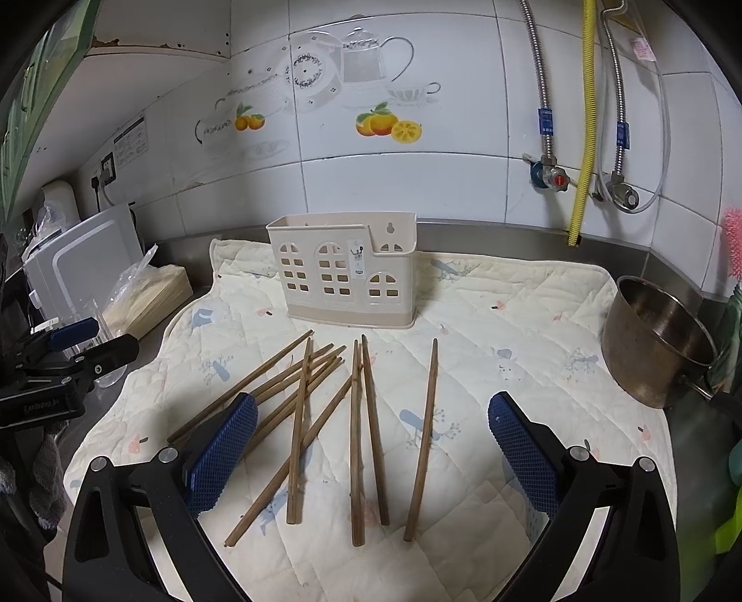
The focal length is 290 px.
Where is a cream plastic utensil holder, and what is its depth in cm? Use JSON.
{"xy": [346, 268], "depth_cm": 34.6}
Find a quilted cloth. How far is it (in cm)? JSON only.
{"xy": [516, 327], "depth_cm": 35.9}
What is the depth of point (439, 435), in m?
0.238
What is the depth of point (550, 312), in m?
0.376
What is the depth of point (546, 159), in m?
0.300
